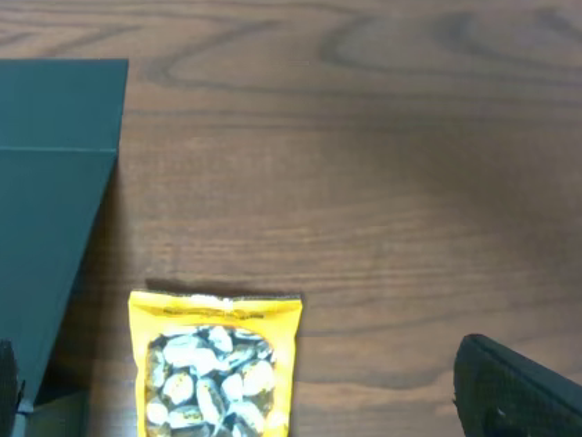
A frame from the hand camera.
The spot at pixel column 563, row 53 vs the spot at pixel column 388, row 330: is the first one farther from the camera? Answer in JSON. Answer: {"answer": true}
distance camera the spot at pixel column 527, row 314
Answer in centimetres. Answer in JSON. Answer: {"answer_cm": 31.8}
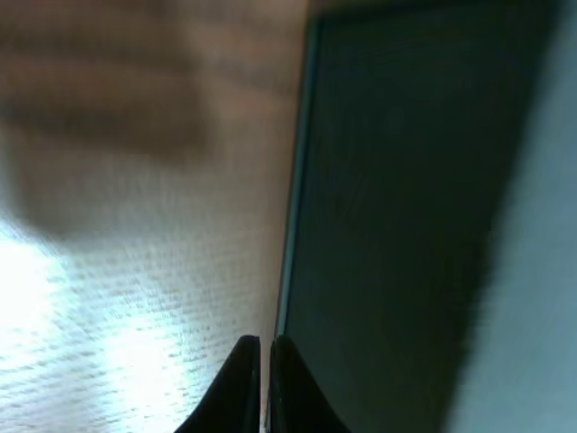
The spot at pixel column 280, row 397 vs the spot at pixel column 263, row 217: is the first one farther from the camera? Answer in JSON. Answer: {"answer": false}
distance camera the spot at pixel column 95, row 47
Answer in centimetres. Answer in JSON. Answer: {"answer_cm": 10.2}
